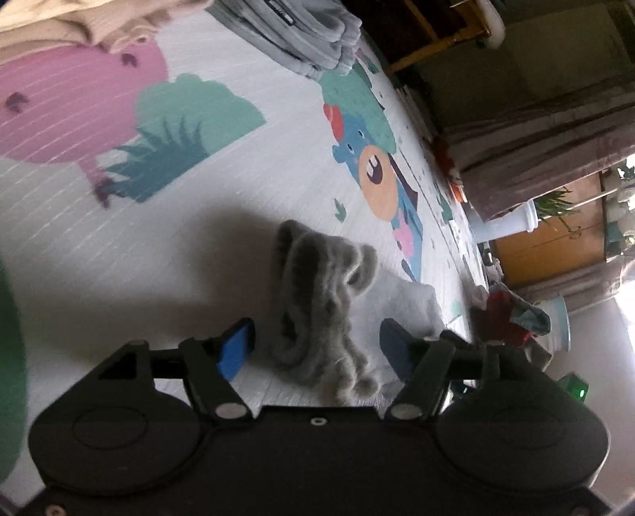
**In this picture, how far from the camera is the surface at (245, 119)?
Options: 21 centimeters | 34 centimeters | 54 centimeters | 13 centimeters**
21 centimeters

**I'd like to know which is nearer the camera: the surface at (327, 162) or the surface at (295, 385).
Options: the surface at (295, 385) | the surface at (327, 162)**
the surface at (295, 385)

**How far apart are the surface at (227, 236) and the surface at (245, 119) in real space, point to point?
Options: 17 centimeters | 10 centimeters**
10 centimeters

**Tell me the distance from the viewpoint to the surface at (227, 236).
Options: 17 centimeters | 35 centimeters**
17 centimeters

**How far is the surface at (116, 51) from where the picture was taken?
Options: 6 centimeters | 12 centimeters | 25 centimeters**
12 centimeters

